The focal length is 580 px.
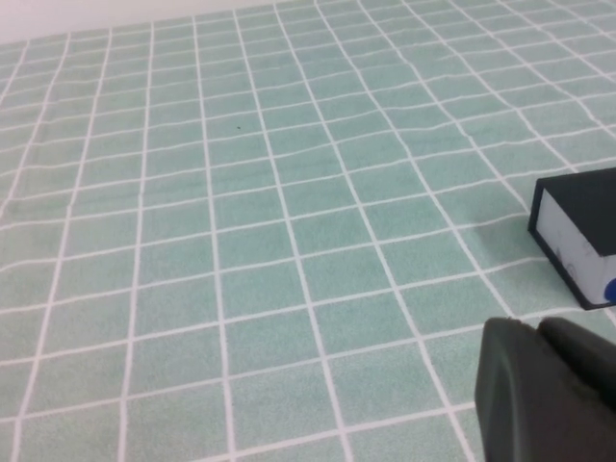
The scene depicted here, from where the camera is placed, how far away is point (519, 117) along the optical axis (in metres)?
0.439

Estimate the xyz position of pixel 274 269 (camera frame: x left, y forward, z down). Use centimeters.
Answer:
(1.7, 33.8, 1.8)

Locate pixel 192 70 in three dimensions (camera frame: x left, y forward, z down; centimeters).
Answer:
(10.8, 56.7, -16.3)

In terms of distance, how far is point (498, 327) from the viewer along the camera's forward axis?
4.21 inches

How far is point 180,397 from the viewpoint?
0.908 ft

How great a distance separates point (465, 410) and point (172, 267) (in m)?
0.186

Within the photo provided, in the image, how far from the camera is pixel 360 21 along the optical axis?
0.618 meters

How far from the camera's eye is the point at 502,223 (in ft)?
1.141

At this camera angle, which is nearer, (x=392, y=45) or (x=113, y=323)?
(x=113, y=323)

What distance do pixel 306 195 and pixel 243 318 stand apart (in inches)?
4.42

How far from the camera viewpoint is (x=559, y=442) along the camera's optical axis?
0.071 meters

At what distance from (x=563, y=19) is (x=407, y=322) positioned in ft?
1.384

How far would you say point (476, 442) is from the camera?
0.802ft

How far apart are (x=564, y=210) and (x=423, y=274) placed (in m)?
0.079

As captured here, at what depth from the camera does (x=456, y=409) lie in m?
0.256

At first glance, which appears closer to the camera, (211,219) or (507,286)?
(507,286)

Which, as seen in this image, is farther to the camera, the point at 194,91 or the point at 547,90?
the point at 194,91

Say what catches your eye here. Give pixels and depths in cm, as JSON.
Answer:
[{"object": "case", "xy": [577, 232], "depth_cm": 28.8}]
